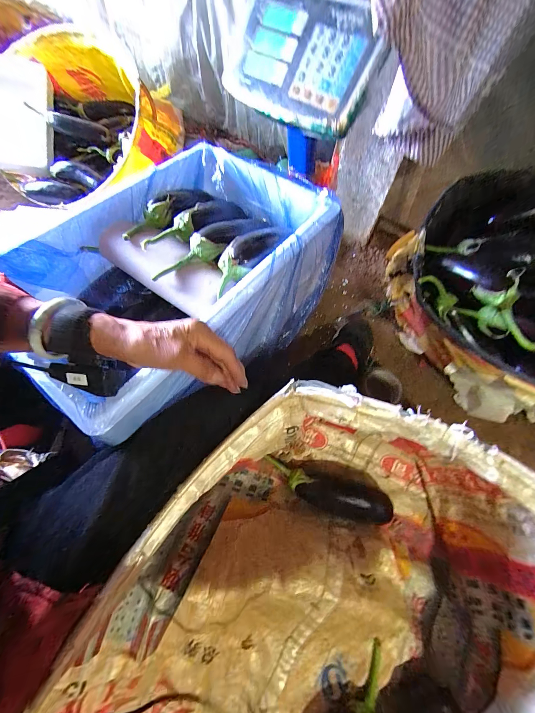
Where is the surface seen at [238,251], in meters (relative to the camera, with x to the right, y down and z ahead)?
(-0.048, -0.172, 0.445)

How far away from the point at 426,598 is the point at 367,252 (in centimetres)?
87.0

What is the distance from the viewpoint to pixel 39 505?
28.9cm

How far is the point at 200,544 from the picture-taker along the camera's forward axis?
479 mm

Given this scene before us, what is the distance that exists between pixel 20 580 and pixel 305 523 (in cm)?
39.9

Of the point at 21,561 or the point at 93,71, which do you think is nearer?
the point at 21,561

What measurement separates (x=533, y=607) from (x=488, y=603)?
8.6 cm

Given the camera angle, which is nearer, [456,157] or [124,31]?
[456,157]

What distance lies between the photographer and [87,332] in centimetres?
27.5

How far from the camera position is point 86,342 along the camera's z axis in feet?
0.926

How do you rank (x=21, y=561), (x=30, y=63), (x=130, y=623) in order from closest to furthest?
1. (x=21, y=561)
2. (x=130, y=623)
3. (x=30, y=63)

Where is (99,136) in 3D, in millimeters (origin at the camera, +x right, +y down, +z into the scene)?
(-537, -705, 861)

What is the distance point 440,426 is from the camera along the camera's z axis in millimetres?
344

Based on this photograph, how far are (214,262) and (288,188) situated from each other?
21.9 cm

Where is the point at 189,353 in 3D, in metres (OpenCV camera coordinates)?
(-0.080, -0.004, 0.286)

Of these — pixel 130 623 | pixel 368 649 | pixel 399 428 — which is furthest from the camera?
pixel 368 649

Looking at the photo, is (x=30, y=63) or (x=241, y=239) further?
(x=30, y=63)

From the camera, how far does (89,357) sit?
0.294m

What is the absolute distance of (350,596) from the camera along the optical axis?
1.522 ft

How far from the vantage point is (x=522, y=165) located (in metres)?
0.663

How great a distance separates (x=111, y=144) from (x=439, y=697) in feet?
4.897

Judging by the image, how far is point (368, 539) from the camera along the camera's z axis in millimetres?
522

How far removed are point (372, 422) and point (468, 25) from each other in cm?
52.7
